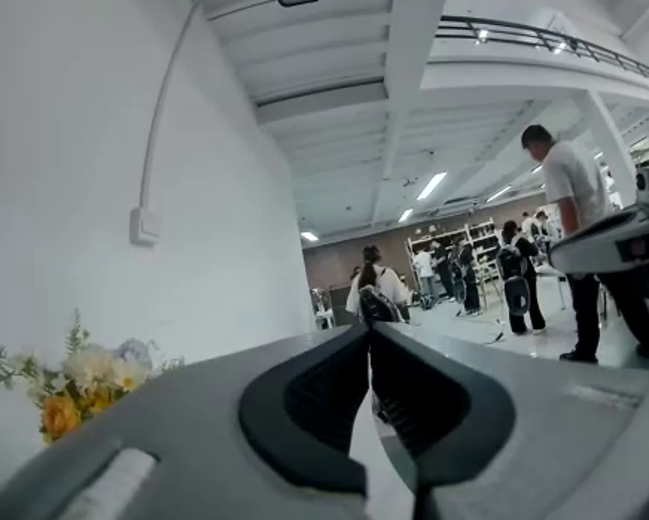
measured distance pixel column 497, row 35 to pixel column 243, row 90 (m) = 3.20
pixel column 481, row 249 distance to camera (m) = 4.32
depth at pixel column 219, row 170 (m) = 1.10
sensor-to-pixel column 497, row 35 distance (m) = 1.37
pixel column 180, row 215 → pixel column 219, row 170 length (m) = 0.42
pixel column 228, row 219 vs pixel column 243, row 90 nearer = pixel column 228, row 219
pixel column 180, row 215 depth value (m) = 0.80
